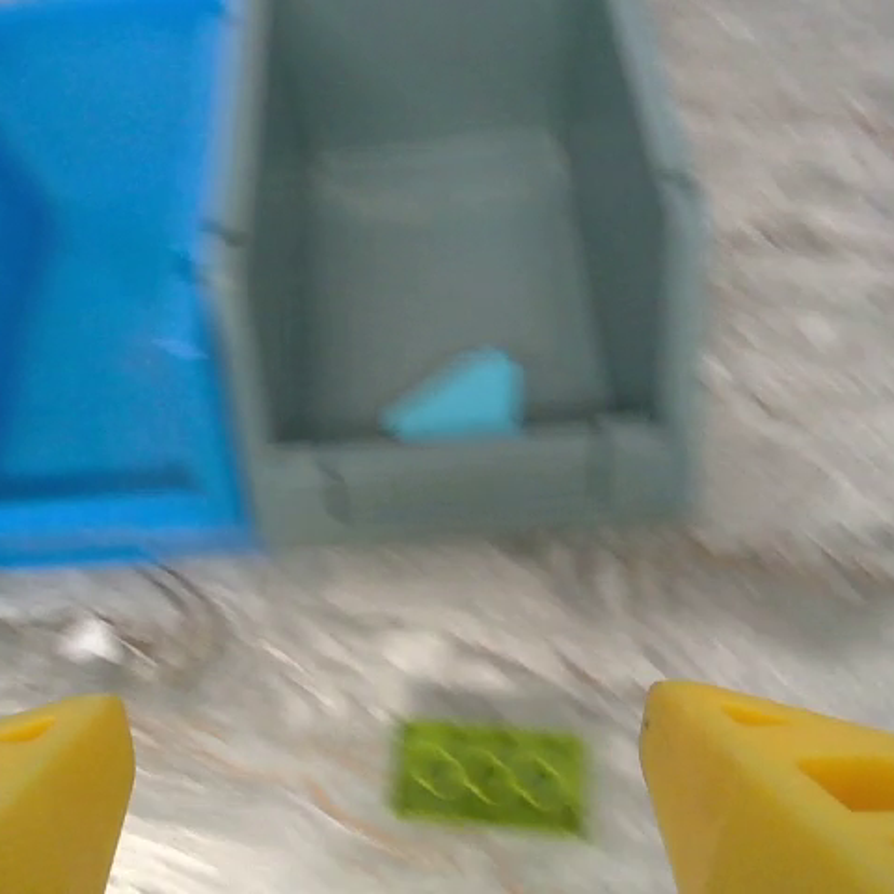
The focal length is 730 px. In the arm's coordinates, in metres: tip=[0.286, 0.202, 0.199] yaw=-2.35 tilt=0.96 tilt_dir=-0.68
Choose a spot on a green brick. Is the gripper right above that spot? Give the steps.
Green brick: at (492, 773)
Going straight down, the gripper lands at: (461, 799)
Offset right in the picture ≈ 0.011 m
Offset up in the picture ≈ 0.008 m
Picture right, in the arm's axes = (cos(yaw), sin(yaw)) = (cos(-2.35), sin(-2.35)) = (-0.703, -0.711)
Picture up, in the arm's axes = (-sin(yaw), cos(yaw)) = (0.711, -0.703)
Move = offset right × picture right + offset up × picture up = 0.011 × (-0.703, -0.711) + 0.008 × (0.711, -0.703) = (-0.002, -0.013) m
Goal = tip + move = (0.286, 0.202) + (-0.002, -0.013) = (0.284, 0.189) m
Distance to move = √((-0.002)² + (-0.013)²) = 0.013 m
Lined up (within 0.02 m)? 0.013 < 0.02, so yes
